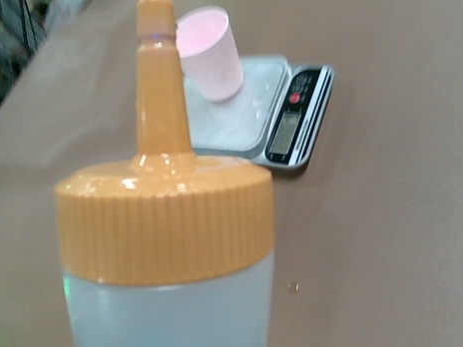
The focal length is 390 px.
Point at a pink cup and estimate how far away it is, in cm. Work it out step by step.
Pixel: (211, 52)
Edges: (196, 9), (220, 100)
Apparent size = √((220 − 196)² + (100 − 9)²) = 94 px
Real size ≈ 10.6 cm
Depth = focal length × real size ÷ apparent size = 390 × 10.6 ÷ 94 = 44.0 cm
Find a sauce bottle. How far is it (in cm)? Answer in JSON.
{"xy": [165, 282], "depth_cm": 7.7}
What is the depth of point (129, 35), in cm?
70.2
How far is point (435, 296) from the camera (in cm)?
32.4
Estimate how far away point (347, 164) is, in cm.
41.4
